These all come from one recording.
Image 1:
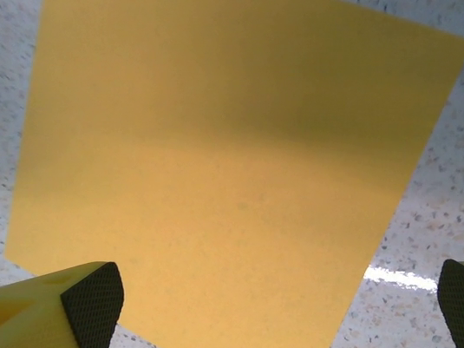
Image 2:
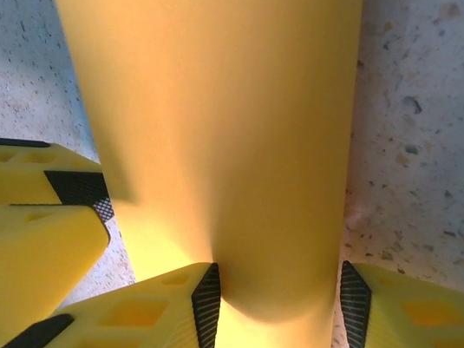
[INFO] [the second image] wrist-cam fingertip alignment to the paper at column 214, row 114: left 1.5 centimeters; up 4.7 centimeters
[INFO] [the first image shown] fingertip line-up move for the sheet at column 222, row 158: left 2.5 centimeters; up 0.2 centimeters
